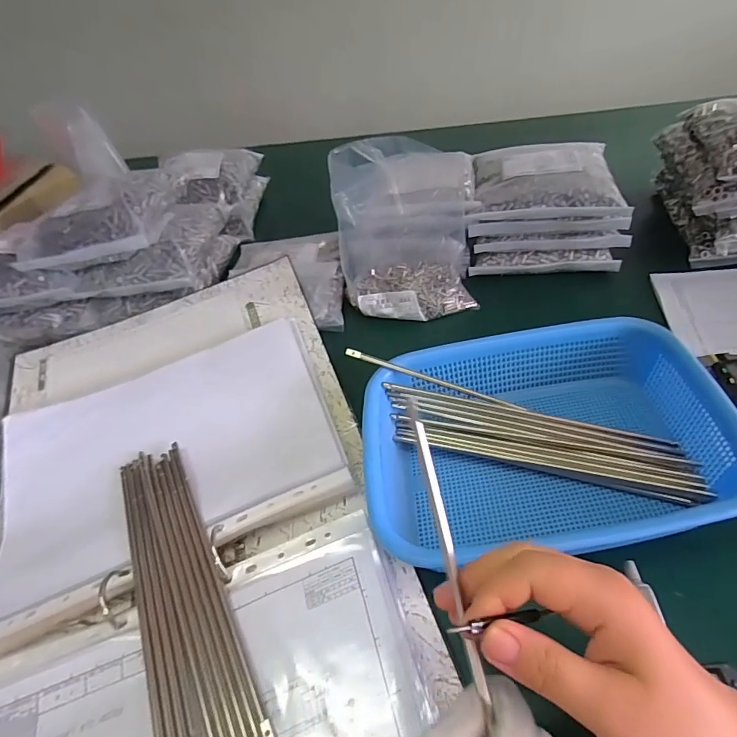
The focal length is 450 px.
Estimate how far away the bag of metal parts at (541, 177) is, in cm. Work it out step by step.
Edges: (467, 215), (633, 208)
Physical size ≈ 21.8 cm
Size in pixels = √((633 − 467)² + (215 − 208)²) = 166 px
Depth = focal length × physical size / size in pixels = 450 × 21.8 / 166 = 59.1 cm
